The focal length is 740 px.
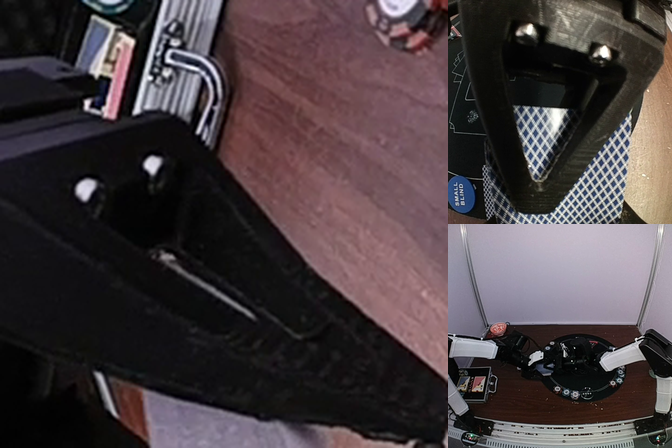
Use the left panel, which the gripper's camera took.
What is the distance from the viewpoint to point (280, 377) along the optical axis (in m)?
0.104

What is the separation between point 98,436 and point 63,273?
6.9cm

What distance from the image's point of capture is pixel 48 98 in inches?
5.10

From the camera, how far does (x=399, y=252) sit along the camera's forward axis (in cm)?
23.3

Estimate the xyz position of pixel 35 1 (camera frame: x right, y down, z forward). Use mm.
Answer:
(-147, -168, 534)

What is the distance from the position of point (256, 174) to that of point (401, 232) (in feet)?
0.339

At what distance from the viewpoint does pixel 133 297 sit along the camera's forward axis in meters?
0.100

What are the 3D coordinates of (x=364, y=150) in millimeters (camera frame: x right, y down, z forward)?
(50, -26, 255)

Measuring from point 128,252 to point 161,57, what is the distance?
0.276 m

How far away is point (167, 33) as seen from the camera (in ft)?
1.190

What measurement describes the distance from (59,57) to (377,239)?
14.70 inches

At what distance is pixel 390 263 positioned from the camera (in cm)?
23.7

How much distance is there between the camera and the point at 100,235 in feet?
0.338

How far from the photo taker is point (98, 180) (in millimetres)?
114

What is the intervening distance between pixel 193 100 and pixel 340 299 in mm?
255

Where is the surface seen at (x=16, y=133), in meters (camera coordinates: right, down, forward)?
(-0.033, -0.014, 0.113)

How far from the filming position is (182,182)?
5.36 inches

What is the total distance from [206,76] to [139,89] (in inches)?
1.53
